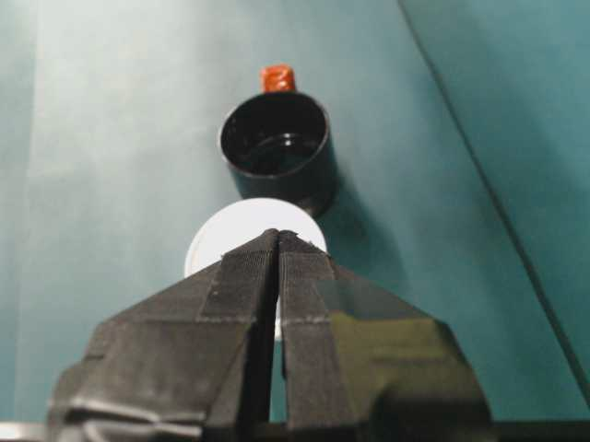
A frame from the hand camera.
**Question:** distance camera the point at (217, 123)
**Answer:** 46.4 centimeters.

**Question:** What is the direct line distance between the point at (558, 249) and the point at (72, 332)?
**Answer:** 32.4 centimeters.

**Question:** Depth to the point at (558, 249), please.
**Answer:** 36.3 centimeters.

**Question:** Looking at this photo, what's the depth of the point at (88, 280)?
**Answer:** 40.8 centimeters.

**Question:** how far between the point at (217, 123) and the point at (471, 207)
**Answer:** 21.1 centimeters.

